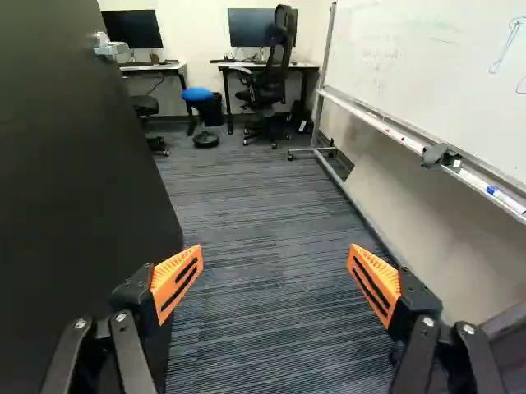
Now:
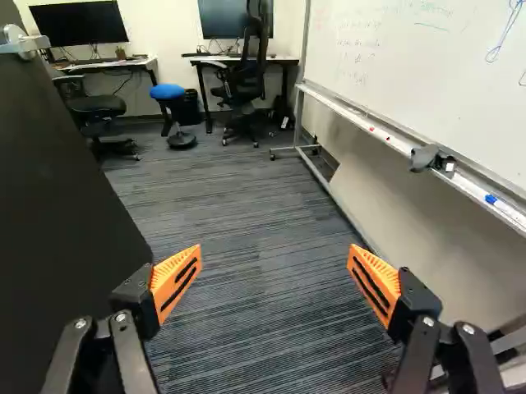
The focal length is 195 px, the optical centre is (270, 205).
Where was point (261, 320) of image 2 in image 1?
[280, 298]
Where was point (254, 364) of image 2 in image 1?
[273, 333]
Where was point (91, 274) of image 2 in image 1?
[147, 239]
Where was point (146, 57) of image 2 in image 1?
[177, 62]
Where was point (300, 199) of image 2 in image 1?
[316, 196]
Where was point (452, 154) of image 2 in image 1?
[459, 152]
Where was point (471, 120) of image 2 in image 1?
[475, 122]
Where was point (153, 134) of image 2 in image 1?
[179, 133]
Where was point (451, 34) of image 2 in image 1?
[460, 49]
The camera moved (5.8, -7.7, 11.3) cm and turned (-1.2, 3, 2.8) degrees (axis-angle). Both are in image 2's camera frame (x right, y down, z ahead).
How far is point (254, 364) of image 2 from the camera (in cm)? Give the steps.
Same point in image 1: (273, 333)
Lens distortion: small
Without the rotation = (273, 333) rotated by (1.2, -3, -2.8) degrees = (269, 327)
Shift in y = 327 - 364 = -37 px
Pixels from centre = 327 - 205 = 122 px
Depth = (focal length * move down - pixels from centre * move ahead) / shift = (195 * (-7.7) - 122 * 11.3) / (-37) = (-1501.5 - 1378.6) / (-37) = -2880.1 / (-37) = 77.8 cm
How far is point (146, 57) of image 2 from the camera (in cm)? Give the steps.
Same point in image 1: (177, 62)
Lens distortion: small
Without the rotation = (177, 62) rotated by (1.2, -3, -2.8) degrees = (155, 57)
Shift in x = 155 - 146 = 9 px, too small to triangulate
Depth by eye: about 230.8 cm
